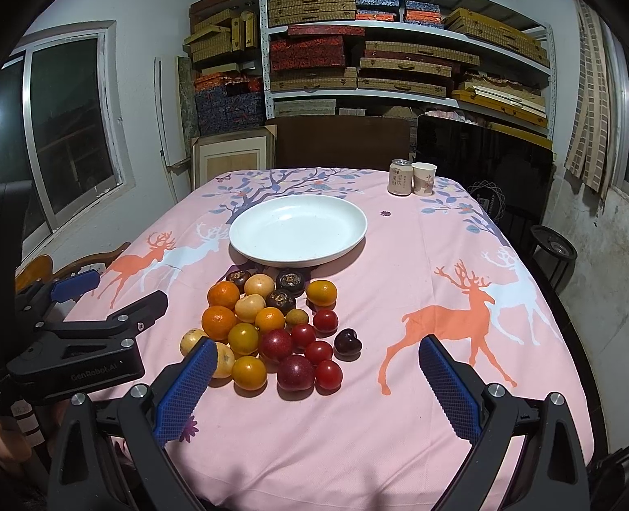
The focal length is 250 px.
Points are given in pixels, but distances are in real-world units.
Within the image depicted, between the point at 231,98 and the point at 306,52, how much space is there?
2.177 feet

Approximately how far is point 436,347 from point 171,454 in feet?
0.857

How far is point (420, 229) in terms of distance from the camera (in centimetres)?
49.5

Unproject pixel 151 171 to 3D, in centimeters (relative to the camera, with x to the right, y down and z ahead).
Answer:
(-106.2, -55.8, 132.5)

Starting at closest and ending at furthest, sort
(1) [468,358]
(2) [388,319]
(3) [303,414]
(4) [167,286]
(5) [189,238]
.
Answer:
(3) [303,414] < (1) [468,358] < (2) [388,319] < (4) [167,286] < (5) [189,238]

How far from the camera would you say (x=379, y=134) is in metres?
1.349

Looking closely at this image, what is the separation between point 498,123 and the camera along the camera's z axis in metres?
1.119

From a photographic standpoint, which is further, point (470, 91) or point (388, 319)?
point (470, 91)

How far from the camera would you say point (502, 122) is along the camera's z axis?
1.101 metres

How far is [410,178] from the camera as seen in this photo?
2.038 feet

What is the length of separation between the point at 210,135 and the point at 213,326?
5.639ft

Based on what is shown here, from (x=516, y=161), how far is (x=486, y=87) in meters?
0.497

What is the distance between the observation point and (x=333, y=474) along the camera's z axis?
0.508 ft

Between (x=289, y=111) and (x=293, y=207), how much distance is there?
120.2 cm

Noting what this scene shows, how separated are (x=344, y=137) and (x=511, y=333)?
1.416 meters

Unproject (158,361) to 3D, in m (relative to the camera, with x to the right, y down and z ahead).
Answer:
(-0.200, 0.131, 0.254)

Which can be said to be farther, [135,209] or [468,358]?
[135,209]

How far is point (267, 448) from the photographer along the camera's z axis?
0.587 feet

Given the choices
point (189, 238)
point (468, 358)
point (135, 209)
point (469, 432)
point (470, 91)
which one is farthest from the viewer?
point (135, 209)

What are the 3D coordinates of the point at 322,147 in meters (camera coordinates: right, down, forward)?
(0.046, -0.673, 1.456)

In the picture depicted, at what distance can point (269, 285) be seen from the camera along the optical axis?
1.143 ft

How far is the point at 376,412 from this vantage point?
0.208m

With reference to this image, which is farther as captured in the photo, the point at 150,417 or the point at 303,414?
the point at 303,414
